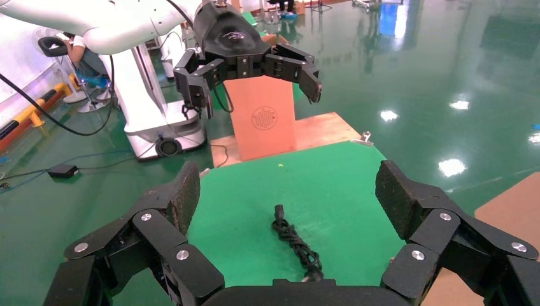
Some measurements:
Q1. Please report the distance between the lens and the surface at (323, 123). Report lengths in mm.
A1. Along the camera's viewing axis, the surface at (323, 123) is 1044 millimetres out.

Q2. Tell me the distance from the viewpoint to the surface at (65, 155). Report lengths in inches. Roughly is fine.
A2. Looking through the camera, the surface at (65, 155) is about 40 inches away.

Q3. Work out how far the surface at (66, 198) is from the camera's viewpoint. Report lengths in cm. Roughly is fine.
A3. The camera sees the surface at (66, 198) at a depth of 81 centimetres.

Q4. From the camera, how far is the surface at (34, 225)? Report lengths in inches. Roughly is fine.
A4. In camera coordinates, the surface at (34, 225) has a depth of 29 inches.

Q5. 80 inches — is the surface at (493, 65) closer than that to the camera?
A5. yes

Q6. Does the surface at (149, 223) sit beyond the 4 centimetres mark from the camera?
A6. yes

